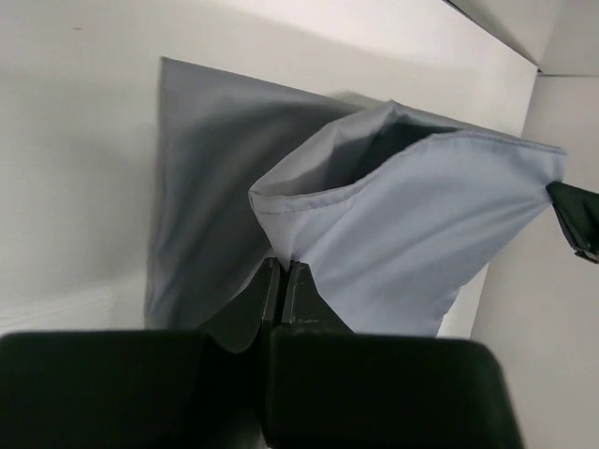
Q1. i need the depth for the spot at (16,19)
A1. Around 0.155 m

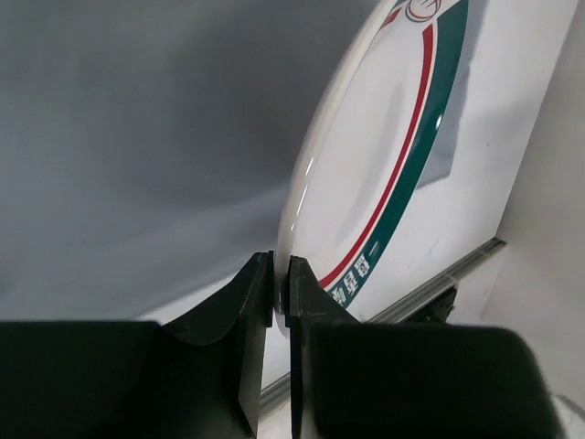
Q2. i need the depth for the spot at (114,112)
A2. Around 0.192 m

